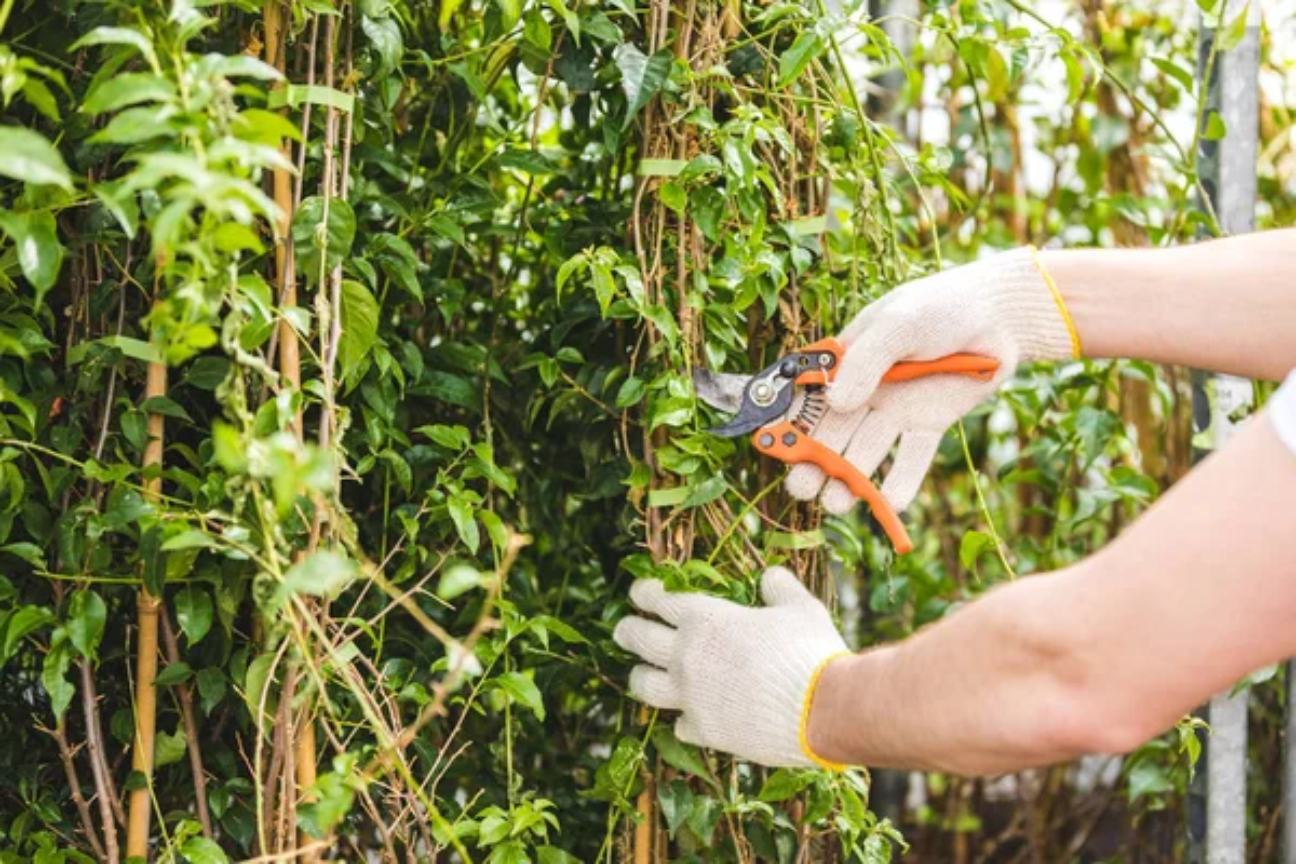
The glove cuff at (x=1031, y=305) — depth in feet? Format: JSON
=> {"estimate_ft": 4.7}
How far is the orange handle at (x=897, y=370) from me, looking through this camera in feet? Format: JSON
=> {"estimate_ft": 4.6}
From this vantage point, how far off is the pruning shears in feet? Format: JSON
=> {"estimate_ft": 4.6}
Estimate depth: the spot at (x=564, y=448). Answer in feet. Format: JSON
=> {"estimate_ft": 5.0}
